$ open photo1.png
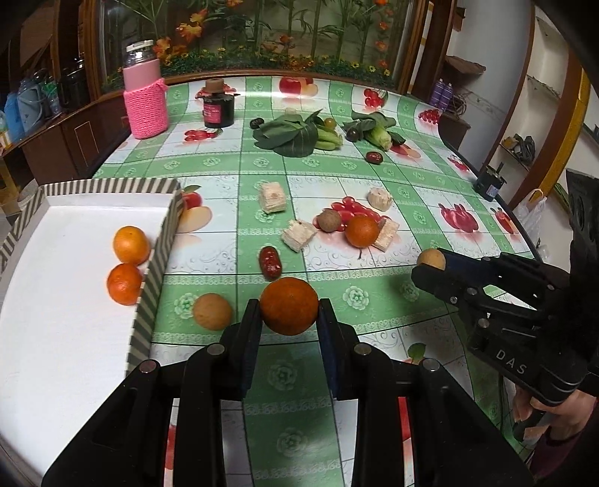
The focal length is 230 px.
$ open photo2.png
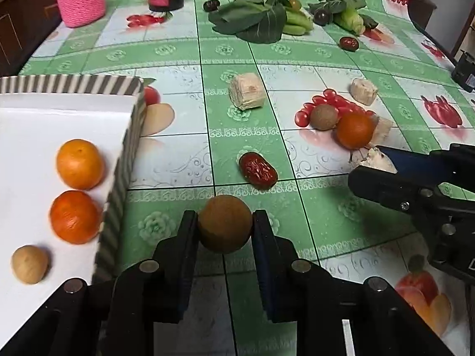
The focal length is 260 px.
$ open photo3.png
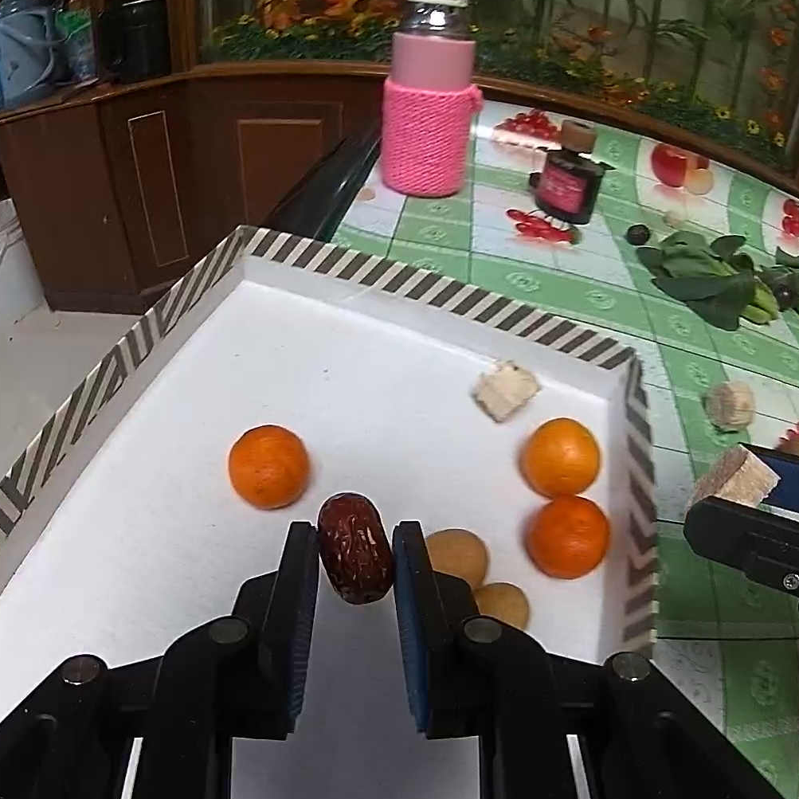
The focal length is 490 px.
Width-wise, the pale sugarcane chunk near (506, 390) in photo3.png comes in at 0.028 m.
